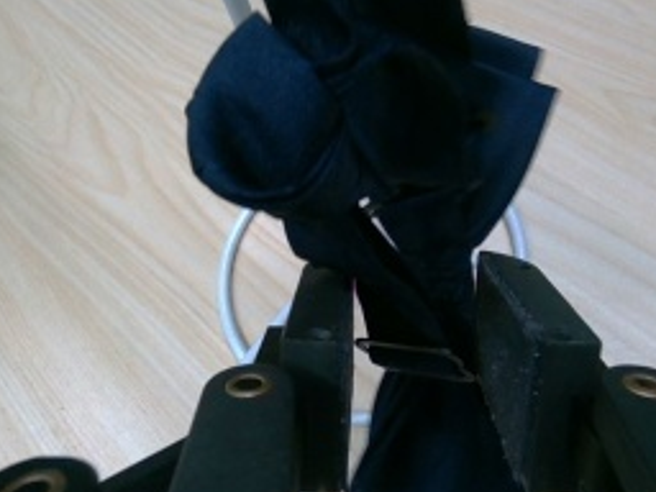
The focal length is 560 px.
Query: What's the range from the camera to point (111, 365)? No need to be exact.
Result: 253 millimetres.
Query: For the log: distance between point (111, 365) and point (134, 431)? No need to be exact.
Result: 34 millimetres.
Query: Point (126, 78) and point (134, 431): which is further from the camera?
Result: Point (126, 78).
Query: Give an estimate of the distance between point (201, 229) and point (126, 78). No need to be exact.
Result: 125 millimetres.
